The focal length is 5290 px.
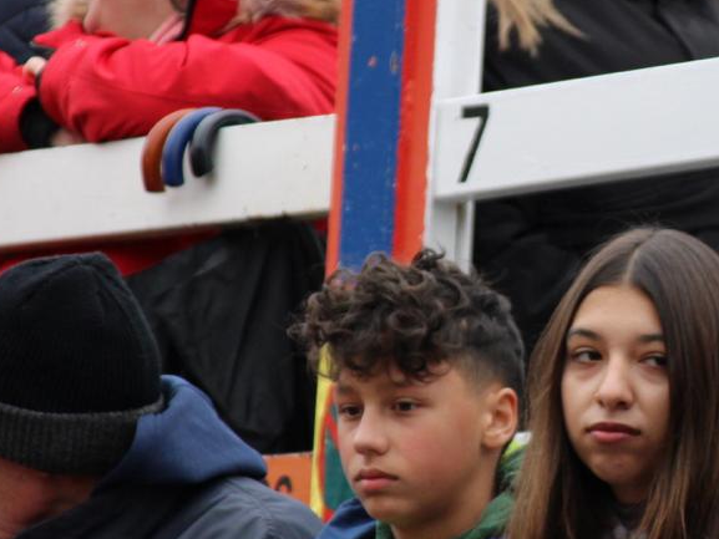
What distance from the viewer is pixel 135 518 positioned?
9.00 m

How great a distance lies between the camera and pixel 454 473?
8.40m

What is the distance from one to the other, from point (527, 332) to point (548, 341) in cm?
197

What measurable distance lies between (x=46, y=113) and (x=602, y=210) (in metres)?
2.00

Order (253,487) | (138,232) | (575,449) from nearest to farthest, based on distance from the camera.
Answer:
(575,449), (253,487), (138,232)

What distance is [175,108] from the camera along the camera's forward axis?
1105 centimetres

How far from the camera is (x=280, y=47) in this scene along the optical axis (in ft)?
36.5

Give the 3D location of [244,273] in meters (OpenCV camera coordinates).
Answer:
(-0.24, 0.01, 10.89)

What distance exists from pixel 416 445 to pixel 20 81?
3455 mm

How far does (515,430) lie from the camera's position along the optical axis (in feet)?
28.4

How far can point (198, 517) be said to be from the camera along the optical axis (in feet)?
29.4

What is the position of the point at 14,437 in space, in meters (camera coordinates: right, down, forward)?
(-0.58, 0.28, 8.99)

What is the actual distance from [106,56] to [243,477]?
2075mm

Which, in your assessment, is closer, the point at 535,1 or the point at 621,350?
the point at 621,350

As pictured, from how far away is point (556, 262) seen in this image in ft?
32.7

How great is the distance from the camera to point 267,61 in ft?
36.3

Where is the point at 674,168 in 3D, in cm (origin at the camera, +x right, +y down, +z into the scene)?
(55, -18, 919)

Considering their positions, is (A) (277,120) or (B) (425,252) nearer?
(B) (425,252)

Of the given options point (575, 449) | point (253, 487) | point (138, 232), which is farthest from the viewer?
point (138, 232)

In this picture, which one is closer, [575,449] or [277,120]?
[575,449]

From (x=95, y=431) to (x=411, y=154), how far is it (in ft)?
4.04

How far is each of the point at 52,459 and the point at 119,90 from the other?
7.12 ft

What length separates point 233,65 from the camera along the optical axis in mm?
11058
